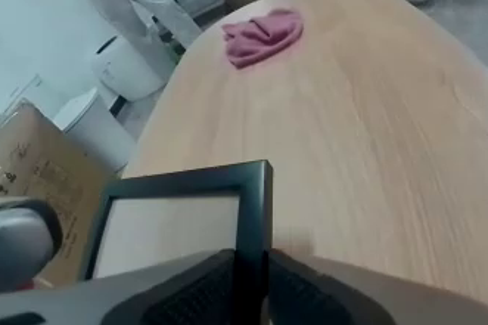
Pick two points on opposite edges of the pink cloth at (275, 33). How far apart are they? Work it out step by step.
Real span ≈ 14.2 cm
Edges: (225, 49), (303, 25)
Span in the image = √((303 - 225)² + (49 - 25)²) = 82 px
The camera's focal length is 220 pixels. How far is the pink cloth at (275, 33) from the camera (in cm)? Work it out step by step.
Distance from the camera = focal length × real span / span in the image = 220 × 14.2 / 82 = 38.1 cm
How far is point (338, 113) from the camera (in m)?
0.215
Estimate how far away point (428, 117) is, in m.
0.167
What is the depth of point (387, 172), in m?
0.158
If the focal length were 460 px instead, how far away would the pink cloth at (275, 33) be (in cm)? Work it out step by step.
Distance from the camera = focal length × real span / span in the image = 460 × 14.2 / 82 = 79.7 cm
